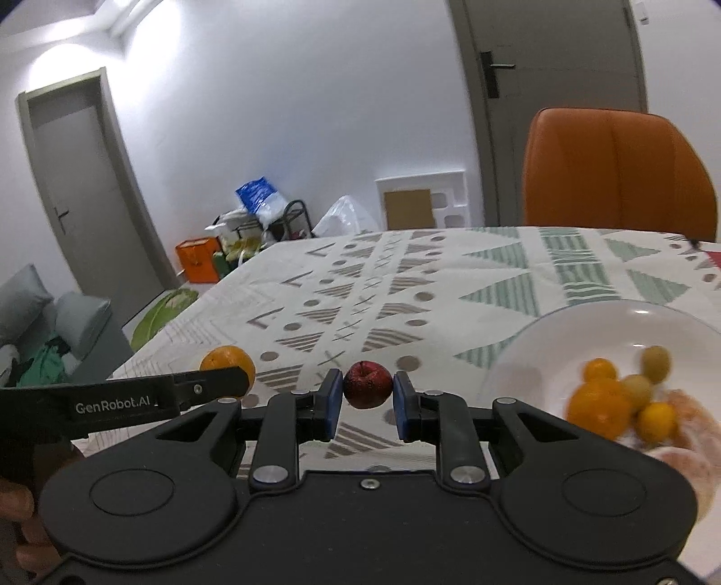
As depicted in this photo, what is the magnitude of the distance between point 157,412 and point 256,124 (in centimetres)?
198.3

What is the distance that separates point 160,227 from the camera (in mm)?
2323

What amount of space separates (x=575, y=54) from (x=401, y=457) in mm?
1658

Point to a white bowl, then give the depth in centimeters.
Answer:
[563, 329], 20.3 centimeters

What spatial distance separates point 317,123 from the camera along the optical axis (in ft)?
5.226

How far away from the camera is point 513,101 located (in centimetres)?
121.8

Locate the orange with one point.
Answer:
(225,359)

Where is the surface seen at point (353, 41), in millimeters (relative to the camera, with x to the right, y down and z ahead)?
(-79, -1239, 1280)

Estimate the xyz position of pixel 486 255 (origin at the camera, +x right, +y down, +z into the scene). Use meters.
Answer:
(0.131, -0.047, 0.363)

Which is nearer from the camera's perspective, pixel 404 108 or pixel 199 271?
pixel 404 108

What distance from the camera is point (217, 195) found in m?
2.064

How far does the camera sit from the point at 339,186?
5.783ft

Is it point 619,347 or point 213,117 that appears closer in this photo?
point 619,347

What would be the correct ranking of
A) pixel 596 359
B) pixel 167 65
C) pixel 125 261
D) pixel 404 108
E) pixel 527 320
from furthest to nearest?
pixel 125 261 → pixel 167 65 → pixel 404 108 → pixel 527 320 → pixel 596 359

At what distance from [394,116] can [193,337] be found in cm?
147.1

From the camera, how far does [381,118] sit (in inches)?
58.34

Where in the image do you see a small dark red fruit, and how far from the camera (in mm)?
(367,384), 125 mm

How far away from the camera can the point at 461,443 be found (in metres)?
0.068

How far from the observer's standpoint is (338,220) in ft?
5.298

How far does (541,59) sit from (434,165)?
0.766 m
